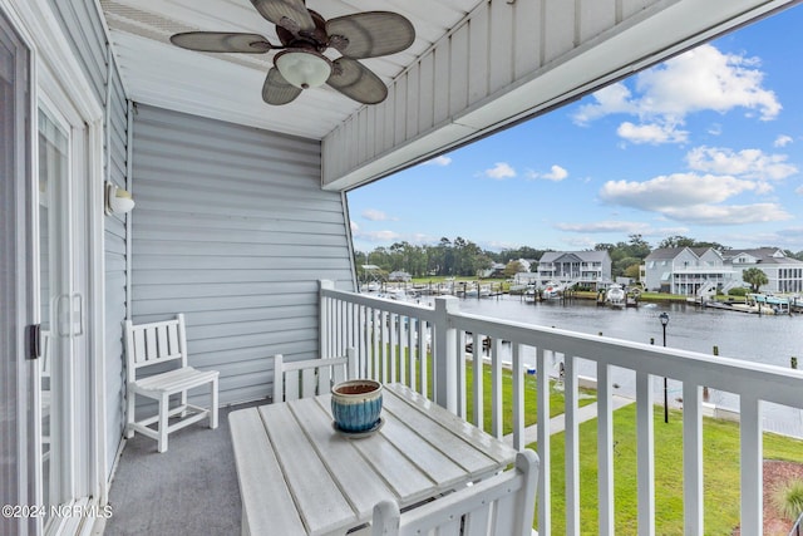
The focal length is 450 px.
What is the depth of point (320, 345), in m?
3.981
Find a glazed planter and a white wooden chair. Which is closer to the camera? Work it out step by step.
Glazed planter: pixel (356, 404), depth ≈ 159.0 cm
White wooden chair: pixel (163, 380), depth ≈ 293.9 cm
Comparison: 159.0 < 293.9
Closer to the camera: glazed planter
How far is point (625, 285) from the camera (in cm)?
159.5
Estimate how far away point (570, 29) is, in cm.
175.6
